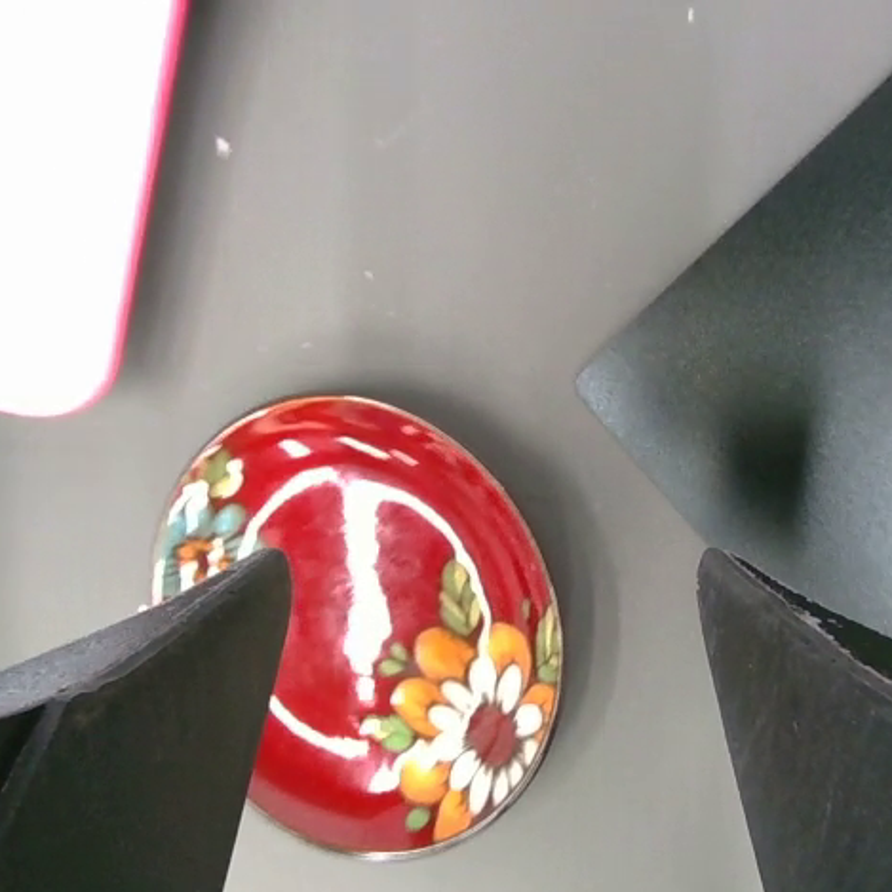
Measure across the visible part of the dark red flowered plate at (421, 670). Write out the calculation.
Real span ≈ 15.4 cm
Edge pixels: (264, 407), (470, 831)
Span in pixels = sqrt((470 - 264)^2 + (831 - 407)^2) = 471 px
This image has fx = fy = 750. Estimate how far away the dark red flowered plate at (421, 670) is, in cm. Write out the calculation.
Distance = focal length * real span / span in pixels = 750 * 15.4 / 471 = 24.5 cm
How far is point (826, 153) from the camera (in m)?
0.200
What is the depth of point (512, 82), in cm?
23.2
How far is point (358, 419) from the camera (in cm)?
23.8
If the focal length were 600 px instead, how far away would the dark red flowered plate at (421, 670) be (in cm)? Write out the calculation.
Distance = focal length * real span / span in pixels = 600 * 15.4 / 471 = 19.6 cm
